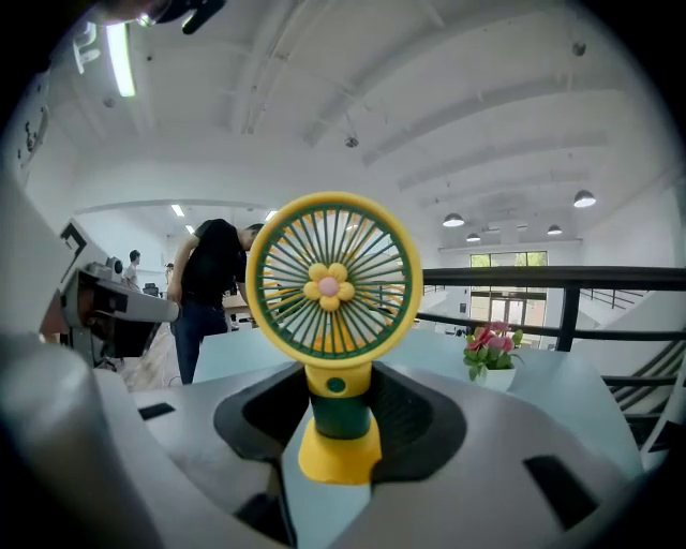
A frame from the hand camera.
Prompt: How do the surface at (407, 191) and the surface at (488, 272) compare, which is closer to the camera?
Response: The surface at (488, 272).

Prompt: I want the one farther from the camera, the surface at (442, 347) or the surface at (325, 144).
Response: The surface at (325, 144).

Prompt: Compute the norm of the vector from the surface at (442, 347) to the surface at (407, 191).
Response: ~4.75 m.

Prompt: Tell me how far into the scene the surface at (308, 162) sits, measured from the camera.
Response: ~2.50 m.

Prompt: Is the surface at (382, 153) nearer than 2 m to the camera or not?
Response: No.

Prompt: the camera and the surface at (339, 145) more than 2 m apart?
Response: Yes.

